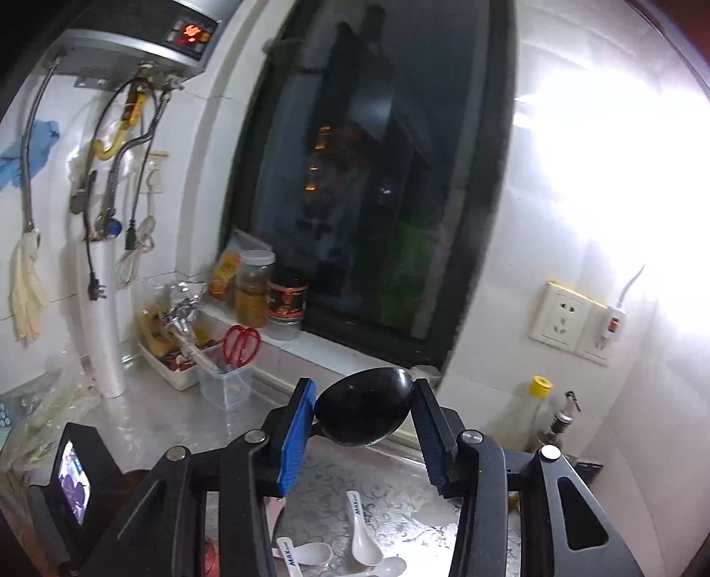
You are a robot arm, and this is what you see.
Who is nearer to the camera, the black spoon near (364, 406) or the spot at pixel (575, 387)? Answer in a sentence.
The black spoon near (364, 406) and the spot at pixel (575, 387) differ in depth, and the closer of them is the black spoon near (364, 406).
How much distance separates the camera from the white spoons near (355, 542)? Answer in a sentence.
The range from the camera to the white spoons near (355, 542) is 266 millimetres.
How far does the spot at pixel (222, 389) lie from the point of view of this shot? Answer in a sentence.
The camera is separated from the spot at pixel (222, 389) by 442 millimetres.
